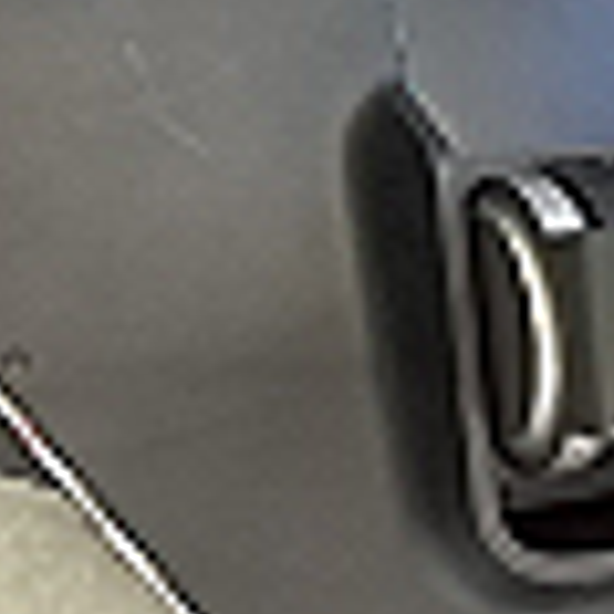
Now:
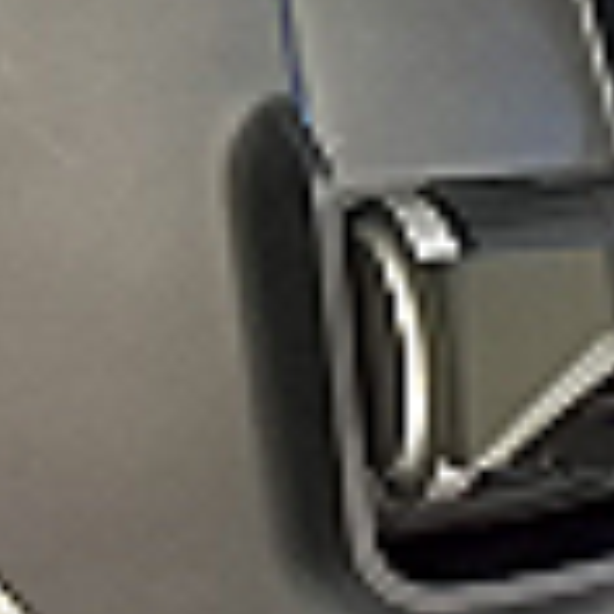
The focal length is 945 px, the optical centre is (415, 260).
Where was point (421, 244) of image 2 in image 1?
[547, 220]
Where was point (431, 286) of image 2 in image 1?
[558, 262]
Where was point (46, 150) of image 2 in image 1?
[175, 136]
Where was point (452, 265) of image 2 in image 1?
[581, 240]
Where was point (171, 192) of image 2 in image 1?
[294, 175]
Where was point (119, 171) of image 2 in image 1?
[244, 155]
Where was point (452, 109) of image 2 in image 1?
[554, 89]
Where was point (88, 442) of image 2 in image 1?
[223, 417]
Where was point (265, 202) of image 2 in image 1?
[383, 183]
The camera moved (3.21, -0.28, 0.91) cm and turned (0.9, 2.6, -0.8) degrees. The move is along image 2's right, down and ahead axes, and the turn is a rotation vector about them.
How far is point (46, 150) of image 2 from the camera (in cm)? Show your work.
Match in image 1: (175, 136)
Lens distortion: small
With the camera's turn undone = (175, 136) rotated by (-0.9, -2.6, 0.8) degrees = (131, 146)
Parallax in x = 131 - 46 = 85 px
Pixels from centre = 131 - 415 = -284 px
Depth = (focal length × move right - pixels from centre × move ahead) / parallax = (945 × 3.21 - (-284) × 0.91) / 85 = (3033.45 - (-258.44)) / 85 = 3291.89 / 85 = 38.7 cm
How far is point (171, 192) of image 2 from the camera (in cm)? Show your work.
Match in image 1: (294, 175)
Lens distortion: small
With the camera's turn undone = (294, 175) rotated by (-0.9, -2.6, 0.8) degrees = (251, 187)
Parallax in x = 251 - 171 = 80 px
Pixels from centre = 251 - 415 = -164 px
Depth = (focal length × move right - pixels from centre × move ahead) / parallax = (945 × 3.21 - (-164) × 0.91) / 80 = (3033.45 - (-149.24)) / 80 = 3182.69 / 80 = 39.8 cm
